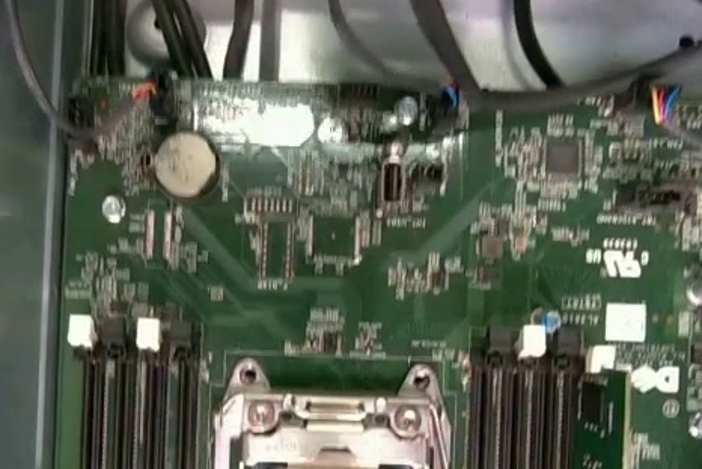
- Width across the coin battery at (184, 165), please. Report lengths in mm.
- 22 mm
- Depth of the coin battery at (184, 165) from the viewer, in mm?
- 190 mm
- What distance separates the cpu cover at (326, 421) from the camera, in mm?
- 188 mm
